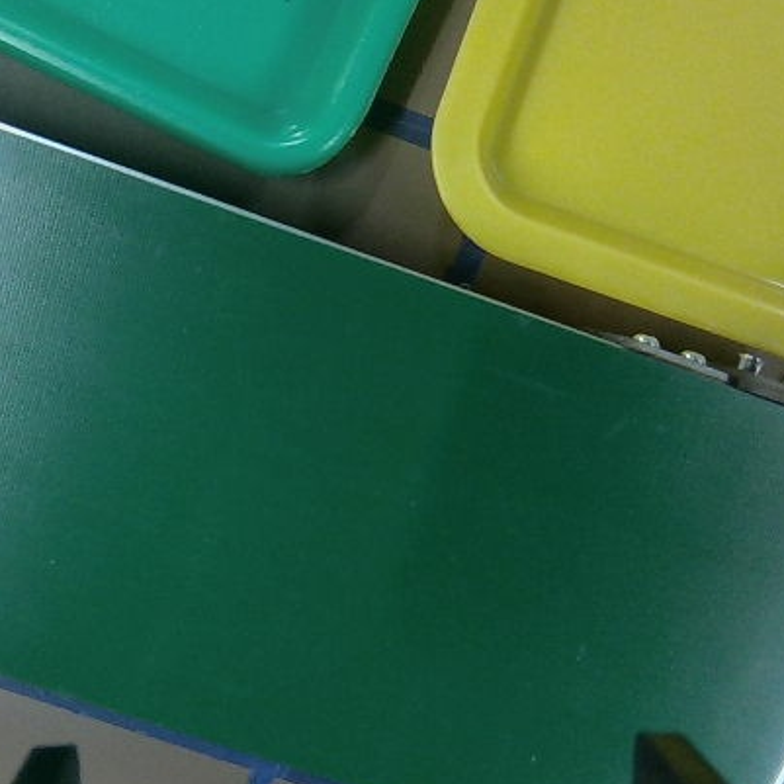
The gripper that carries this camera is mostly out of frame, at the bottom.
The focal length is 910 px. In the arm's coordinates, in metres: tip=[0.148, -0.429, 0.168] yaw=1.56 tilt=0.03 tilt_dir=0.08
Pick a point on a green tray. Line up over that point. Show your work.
Green tray: pixel (261, 59)
Spot straight below the gripper: (324, 579)
Gap right in the image ≈ -0.015 m
Gap up in the image ≈ 0.160 m
Image right, in the arm's axes = (cos(yaw), sin(yaw)) = (cos(1.56), sin(1.56)) = (0.011, 1.000)
Image up, in the arm's axes = (-sin(yaw), cos(yaw)) = (-1.000, 0.011)
Move = gap right · image right + gap up · image up = -0.015 · (0.011, 1.000) + 0.160 · (-1.000, 0.011) = (-0.160, -0.013) m
New position = tip + move = (0.148, -0.429) + (-0.160, -0.013) = (-0.012, -0.442) m
Length of the move = √((-0.160)² + (-0.013)²) = 0.161 m
Already lined up (within 0.02 m)? 0.161 ≥ 0.02, so no
